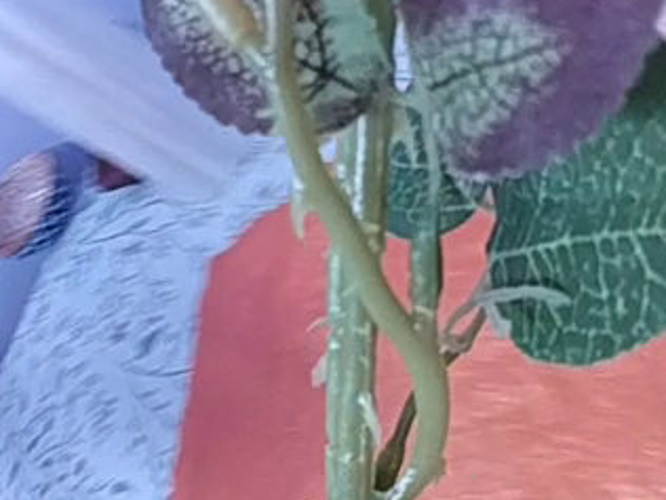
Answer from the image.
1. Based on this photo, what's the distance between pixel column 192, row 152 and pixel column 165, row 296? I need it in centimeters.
10.3 cm.
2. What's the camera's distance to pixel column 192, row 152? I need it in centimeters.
46.6 cm.
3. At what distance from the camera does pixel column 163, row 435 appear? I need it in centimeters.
42.6 cm.
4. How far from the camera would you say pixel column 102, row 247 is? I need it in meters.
0.610 m.
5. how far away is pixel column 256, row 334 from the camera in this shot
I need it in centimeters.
38.5 cm.
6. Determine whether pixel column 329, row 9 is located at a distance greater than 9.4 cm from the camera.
No.
